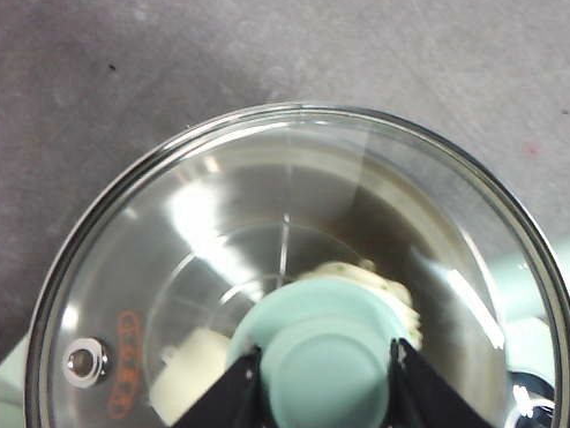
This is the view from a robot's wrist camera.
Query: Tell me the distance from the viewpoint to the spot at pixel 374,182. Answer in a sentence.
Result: The depth of the spot at pixel 374,182 is 179 mm.
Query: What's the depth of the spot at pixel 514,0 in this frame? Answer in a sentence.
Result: From the look of it, the spot at pixel 514,0 is 354 mm from the camera.
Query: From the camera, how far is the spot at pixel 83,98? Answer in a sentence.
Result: From the viewpoint of this photo, the spot at pixel 83,98 is 331 mm away.
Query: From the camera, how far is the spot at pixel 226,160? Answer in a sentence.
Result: The camera is separated from the spot at pixel 226,160 by 173 mm.
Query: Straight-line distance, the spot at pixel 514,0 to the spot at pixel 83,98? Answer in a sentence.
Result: A string stretched from the spot at pixel 514,0 to the spot at pixel 83,98 would measure 288 mm.
